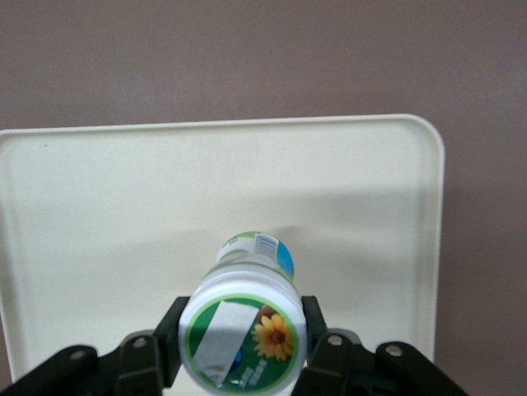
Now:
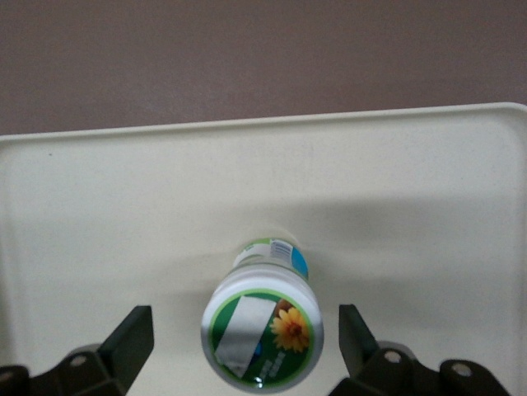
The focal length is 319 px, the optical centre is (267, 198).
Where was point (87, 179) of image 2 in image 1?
[76, 166]
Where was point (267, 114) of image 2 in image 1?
[222, 117]
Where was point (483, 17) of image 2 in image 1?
[392, 45]
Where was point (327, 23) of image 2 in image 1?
[270, 45]
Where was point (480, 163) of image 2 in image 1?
[388, 160]
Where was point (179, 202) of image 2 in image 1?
[152, 186]
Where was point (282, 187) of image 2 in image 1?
[234, 176]
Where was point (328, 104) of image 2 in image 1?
[270, 110]
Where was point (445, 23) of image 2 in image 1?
[363, 48]
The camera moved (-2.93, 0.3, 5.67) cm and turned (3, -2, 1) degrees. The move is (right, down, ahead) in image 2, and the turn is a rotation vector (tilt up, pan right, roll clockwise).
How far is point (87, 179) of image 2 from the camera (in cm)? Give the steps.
Same point in image 1: (76, 166)
Lens distortion: small
Corrected for the turn = (76, 166) rotated by (-3, 2, -1) degrees = (91, 186)
Parallax in y = 186 - 179 = 7 px, too small to triangulate
Depth: about 22.2 cm
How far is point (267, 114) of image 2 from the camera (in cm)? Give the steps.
Same point in image 1: (222, 117)
Lens distortion: small
Corrected for the turn = (222, 117) rotated by (-3, 2, -1) degrees = (233, 136)
Parallax in x = 233 - 267 = -34 px
Pixels from centre = 233 - 267 = -34 px
Depth = (focal length * move right - pixels from centre * move ahead) / parallax = (319 * (-2.93) - (-34) * 5.67) / (-34) = (-934.67 - (-192.78)) / (-34) = -741.89 / (-34) = 21.8 cm
